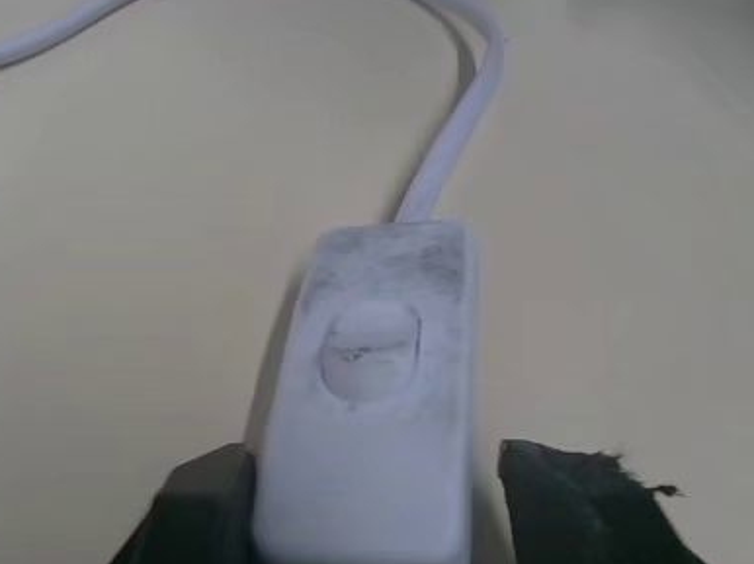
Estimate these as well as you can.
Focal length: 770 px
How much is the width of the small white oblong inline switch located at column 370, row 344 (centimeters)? 1.2 cm
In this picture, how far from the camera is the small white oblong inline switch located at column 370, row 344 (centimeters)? 10.0 cm
